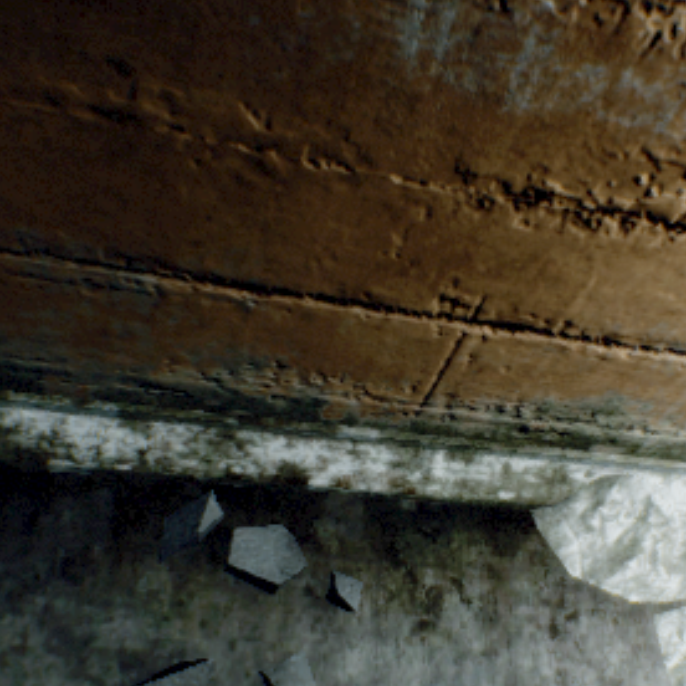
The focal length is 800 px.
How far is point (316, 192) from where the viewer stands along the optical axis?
1.25m

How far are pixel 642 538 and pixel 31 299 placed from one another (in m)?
1.49

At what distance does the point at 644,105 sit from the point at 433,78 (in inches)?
11.5

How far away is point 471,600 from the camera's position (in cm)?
182

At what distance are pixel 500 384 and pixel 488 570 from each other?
510 millimetres

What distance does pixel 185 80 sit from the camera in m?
1.10

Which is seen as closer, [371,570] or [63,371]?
[63,371]

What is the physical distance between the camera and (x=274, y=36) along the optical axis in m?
1.04

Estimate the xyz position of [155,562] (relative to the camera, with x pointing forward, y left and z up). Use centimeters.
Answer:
(174, 40, -49)

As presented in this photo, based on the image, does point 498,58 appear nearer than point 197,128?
Yes

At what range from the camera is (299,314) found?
149 centimetres

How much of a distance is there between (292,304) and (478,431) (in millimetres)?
618

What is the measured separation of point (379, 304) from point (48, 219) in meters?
0.55

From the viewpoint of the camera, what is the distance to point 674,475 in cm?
197

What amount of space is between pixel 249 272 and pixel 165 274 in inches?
5.6

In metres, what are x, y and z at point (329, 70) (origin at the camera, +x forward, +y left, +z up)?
(1.08, 0.01, 0.34)

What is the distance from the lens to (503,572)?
73.8 inches

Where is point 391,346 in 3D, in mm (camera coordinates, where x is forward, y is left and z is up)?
(1571, -102, -15)

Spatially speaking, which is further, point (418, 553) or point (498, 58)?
point (418, 553)

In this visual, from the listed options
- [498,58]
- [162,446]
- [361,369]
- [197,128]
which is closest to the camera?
[498,58]

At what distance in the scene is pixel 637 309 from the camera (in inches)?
57.3

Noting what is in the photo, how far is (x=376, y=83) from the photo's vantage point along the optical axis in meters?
1.09

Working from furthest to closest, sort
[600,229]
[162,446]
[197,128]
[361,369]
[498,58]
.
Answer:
[162,446] → [361,369] → [600,229] → [197,128] → [498,58]
